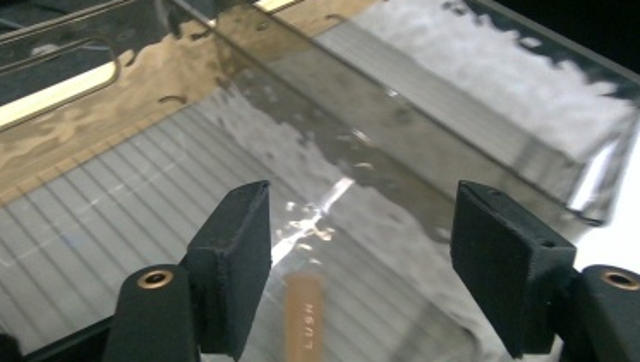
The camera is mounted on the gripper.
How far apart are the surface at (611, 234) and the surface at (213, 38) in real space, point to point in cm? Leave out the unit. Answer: 29.3
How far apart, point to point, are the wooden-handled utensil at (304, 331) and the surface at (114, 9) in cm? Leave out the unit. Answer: 19.2
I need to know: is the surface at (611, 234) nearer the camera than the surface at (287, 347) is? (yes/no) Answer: No.
